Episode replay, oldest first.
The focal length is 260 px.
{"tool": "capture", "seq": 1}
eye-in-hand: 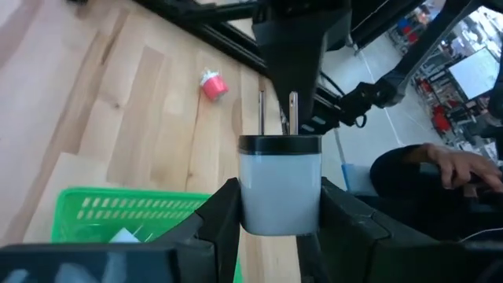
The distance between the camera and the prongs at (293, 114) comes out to 10.6 cm.
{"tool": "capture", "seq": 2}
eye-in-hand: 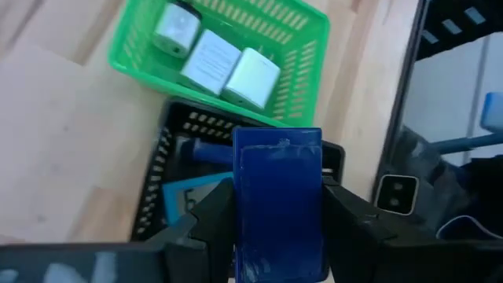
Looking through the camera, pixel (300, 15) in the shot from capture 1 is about 15.5 cm away.
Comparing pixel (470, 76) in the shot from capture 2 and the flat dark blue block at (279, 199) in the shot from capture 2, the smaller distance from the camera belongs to the flat dark blue block at (279, 199) in the shot from capture 2.
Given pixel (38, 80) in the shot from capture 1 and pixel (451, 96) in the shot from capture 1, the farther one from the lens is pixel (451, 96) in the shot from capture 1.
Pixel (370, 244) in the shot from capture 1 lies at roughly 6.1 cm from the camera.
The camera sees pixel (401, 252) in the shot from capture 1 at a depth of 5.0 cm.
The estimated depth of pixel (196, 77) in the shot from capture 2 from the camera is 20.3 cm.
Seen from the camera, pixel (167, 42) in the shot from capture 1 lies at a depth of 40.4 cm.
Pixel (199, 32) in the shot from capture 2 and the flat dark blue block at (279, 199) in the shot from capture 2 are 19.6 cm apart.
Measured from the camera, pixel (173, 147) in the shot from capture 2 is 21.1 cm away.
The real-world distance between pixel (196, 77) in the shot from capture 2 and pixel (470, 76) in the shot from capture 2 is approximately 226.1 cm.
